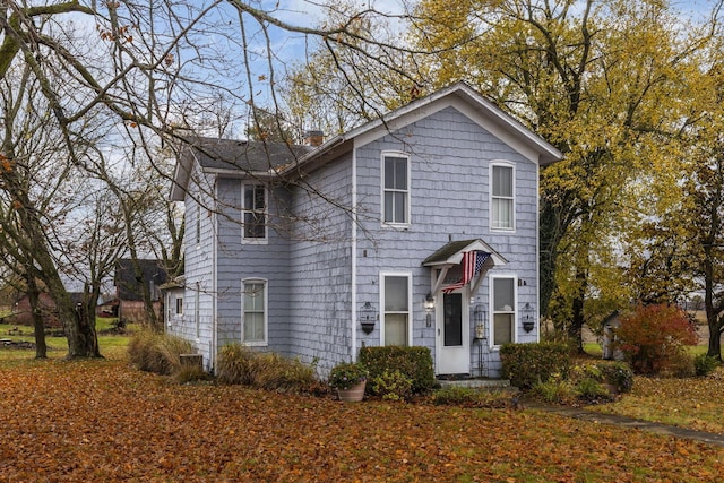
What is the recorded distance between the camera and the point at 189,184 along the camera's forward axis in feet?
75.9

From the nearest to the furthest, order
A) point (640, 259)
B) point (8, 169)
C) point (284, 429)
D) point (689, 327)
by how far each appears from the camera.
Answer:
point (8, 169), point (284, 429), point (689, 327), point (640, 259)

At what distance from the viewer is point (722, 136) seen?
83.6 feet

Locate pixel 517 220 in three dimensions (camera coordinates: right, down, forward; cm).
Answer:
(385, -53, 1738)

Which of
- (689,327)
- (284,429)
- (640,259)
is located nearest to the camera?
(284,429)

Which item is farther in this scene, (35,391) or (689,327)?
(689,327)

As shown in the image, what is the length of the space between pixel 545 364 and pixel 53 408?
421 inches

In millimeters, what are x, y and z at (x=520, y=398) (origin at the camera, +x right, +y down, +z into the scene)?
(3448, 3411, 15242)

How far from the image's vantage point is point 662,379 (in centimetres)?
2008

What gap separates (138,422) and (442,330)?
7090 millimetres

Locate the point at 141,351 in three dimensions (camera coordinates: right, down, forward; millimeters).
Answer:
(-7089, 3536, 22641)

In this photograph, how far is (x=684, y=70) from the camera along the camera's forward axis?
22516 mm

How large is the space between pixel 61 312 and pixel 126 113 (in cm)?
2084

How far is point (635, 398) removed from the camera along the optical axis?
15.5 metres

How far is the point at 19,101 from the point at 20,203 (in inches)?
630

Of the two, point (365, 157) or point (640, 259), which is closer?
point (365, 157)

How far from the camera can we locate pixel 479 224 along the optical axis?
16.9 m

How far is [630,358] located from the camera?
69.6 ft

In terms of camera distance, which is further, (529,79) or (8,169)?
(529,79)

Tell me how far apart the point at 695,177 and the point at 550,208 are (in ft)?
21.2

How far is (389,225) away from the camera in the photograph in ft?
52.4

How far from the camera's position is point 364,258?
15648 millimetres

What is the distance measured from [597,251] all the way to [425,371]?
40.6 feet
